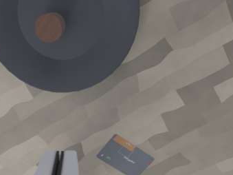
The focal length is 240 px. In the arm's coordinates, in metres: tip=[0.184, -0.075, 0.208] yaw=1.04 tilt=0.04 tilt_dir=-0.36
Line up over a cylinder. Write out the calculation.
Cylinder: at (49, 27)
Spot straight below the gripper: (75, 52)
Offset right in the picture ≈ -0.028 m
Offset up in the picture ≈ 0.038 m
Picture right, in the arm's axes = (cos(yaw), sin(yaw)) = (cos(1.04), sin(1.04)) = (0.506, 0.862)
Picture up, in the arm's axes = (-sin(yaw), cos(yaw)) = (-0.862, 0.506)
Move = offset right × picture right + offset up × picture up = -0.028 × (0.506, 0.862) + 0.038 × (-0.862, 0.506) = (-0.047, -0.005) m
Goal = tip + move = (0.184, -0.075) + (-0.047, -0.005) = (0.137, -0.080) m
Length of the move = √((-0.047)² + (-0.005)²) = 0.047 m
Lined up already (within 0.02 m)? 0.047 ≥ 0.02, so no
